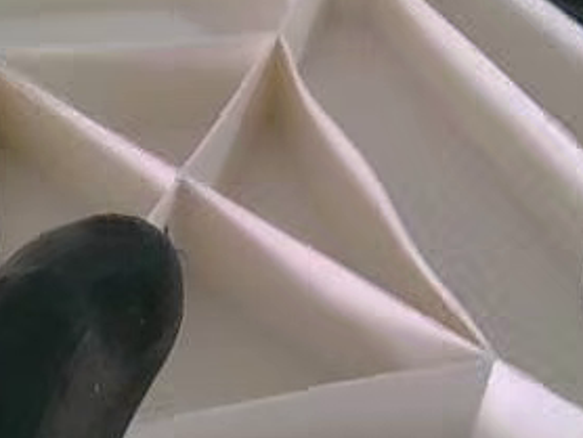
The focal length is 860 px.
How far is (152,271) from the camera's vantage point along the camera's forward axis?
94 mm

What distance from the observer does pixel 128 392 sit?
88mm

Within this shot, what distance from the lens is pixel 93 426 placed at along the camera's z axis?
0.250 feet

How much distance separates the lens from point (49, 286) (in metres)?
0.079

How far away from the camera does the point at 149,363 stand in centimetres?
9.4
